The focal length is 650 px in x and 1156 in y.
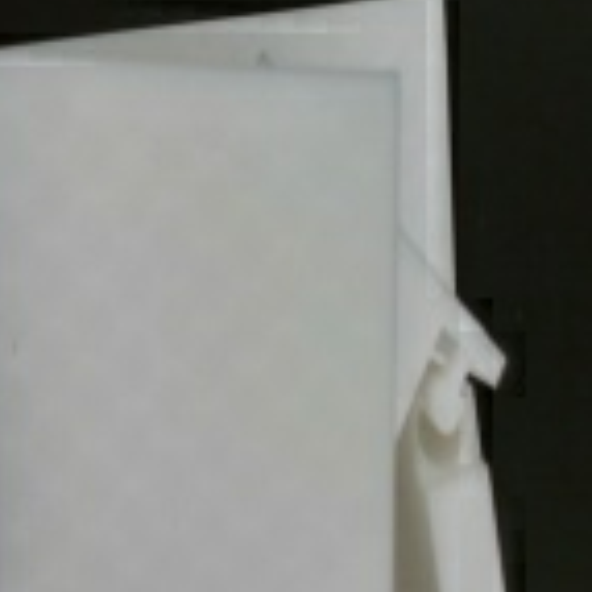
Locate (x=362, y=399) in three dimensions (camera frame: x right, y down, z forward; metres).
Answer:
(0.009, 0.008, 0.091)

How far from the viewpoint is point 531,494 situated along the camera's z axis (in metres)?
0.266

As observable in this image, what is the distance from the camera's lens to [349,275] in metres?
0.090

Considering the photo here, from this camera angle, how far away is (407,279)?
12.4cm

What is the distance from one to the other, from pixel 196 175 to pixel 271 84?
1.2 cm

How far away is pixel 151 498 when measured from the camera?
0.091 meters

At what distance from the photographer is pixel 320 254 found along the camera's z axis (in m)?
0.090

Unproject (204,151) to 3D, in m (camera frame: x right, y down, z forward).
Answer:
(-0.012, -0.011, 0.090)

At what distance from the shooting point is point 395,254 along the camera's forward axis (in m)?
0.090

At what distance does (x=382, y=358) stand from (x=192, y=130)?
3.1 centimetres

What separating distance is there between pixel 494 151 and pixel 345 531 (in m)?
0.190

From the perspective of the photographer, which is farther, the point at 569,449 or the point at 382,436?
the point at 569,449

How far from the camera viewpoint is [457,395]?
128 mm

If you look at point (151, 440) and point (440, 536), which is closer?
point (151, 440)

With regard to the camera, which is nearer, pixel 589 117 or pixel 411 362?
pixel 411 362

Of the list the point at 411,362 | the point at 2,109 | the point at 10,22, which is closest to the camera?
the point at 2,109

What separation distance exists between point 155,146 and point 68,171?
1.2 cm

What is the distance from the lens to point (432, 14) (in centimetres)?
23.3

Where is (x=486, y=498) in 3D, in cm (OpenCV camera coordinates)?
(3.8, 2.3, 12.8)

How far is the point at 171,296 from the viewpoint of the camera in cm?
9.0

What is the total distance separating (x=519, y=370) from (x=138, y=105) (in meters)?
0.210

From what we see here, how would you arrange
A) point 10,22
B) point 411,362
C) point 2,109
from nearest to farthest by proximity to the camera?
point 2,109, point 411,362, point 10,22
